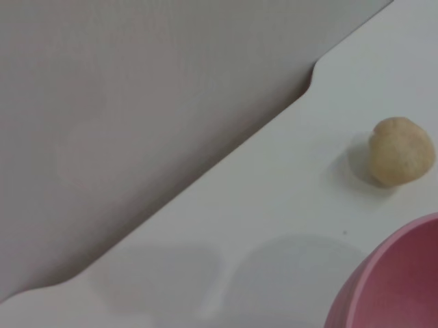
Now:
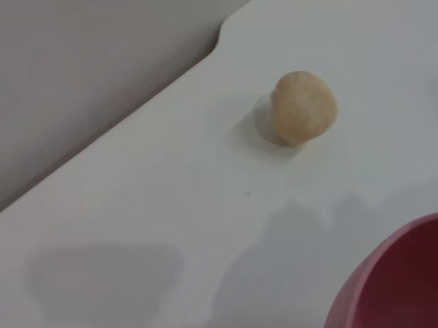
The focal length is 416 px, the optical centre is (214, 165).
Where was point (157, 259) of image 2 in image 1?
[260, 289]
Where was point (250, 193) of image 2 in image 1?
[346, 232]
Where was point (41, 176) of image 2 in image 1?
[153, 205]
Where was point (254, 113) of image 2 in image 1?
[348, 152]
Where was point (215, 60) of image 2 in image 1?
[309, 100]
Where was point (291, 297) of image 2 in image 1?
out of view
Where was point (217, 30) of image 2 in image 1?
[309, 72]
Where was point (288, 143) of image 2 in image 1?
[383, 184]
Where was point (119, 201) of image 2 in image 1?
[224, 233]
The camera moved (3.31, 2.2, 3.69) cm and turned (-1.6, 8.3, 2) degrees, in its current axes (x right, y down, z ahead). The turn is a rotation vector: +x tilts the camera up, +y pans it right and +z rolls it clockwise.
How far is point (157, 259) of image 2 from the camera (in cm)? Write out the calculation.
Match in image 1: (260, 289)
Lens distortion: small
With the camera's turn undone = (260, 289) rotated by (1.6, -8.3, -2) degrees = (203, 275)
Disparity in x = 203 − 157 = 46 px
Pixels from centre = 203 − 214 = -11 px
Depth = (focal length × move right − pixels from centre × move ahead) / disparity = (416 × 3.31 − (-11) × 3.69) / 46 = (1376.96 − (-40.59)) / 46 = 1417.55 / 46 = 30.8 cm
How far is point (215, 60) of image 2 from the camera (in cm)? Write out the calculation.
Match in image 1: (309, 100)
Lens distortion: small
With the camera's turn undone = (309, 100) rotated by (1.6, -8.3, -2) degrees = (245, 87)
Disparity in x = 245 − 215 = 30 px
Pixels from centre = 245 − 214 = 31 px
Depth = (focal length × move right − pixels from centre × move ahead) / disparity = (416 × 3.31 − 31 × 3.69) / 30 = (1376.96 − 114.39) / 30 = 1262.57 / 30 = 42.1 cm
